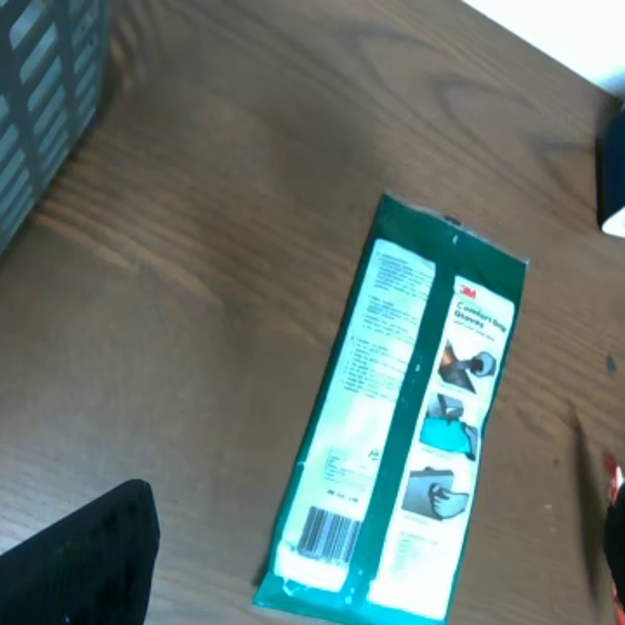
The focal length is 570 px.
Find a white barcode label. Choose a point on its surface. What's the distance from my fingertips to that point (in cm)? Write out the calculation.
Where the fingertips would meet: at (372, 513), depth ≈ 9.5 cm
White barcode label: at (328, 539), depth ≈ 36.6 cm
Ahead = object depth − fingertip depth = 36.6 − 9.5 = 27.1 cm
Right of the fingertips ≈ -3.1 cm
Down from the fingertips ≈ 11.3 cm
Total distance = √(ahead² + right² + down²) = √(27.1² + (-3.1)² + 11.3²) = 29.5 cm
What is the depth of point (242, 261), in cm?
39.2
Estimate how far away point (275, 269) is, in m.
0.400
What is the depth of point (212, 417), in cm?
36.6
